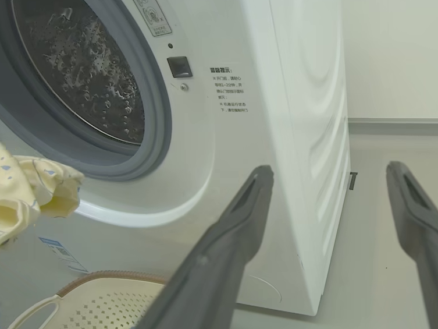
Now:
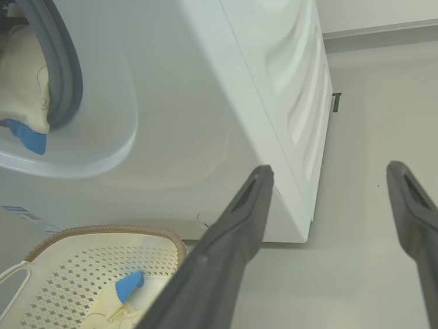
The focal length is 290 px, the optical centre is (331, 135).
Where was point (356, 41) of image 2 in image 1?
[374, 126]
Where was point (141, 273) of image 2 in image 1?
hidden
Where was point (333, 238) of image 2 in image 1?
[339, 316]
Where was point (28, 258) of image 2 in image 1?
[60, 293]
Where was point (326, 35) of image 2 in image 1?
[350, 120]
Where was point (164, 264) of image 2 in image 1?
hidden
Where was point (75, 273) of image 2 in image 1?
[94, 314]
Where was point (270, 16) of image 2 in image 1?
[316, 117]
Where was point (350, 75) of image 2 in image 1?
[366, 158]
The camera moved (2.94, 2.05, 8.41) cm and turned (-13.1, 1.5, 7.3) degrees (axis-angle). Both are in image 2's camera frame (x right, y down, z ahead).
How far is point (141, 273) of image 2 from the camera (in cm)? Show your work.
Same point in image 1: hidden, so can't triangulate
Estimated depth ≈ 48.7 cm
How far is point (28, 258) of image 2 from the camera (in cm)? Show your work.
Same point in image 1: (60, 293)
Lens distortion: too large to triangulate
Estimated depth ≈ 41.2 cm
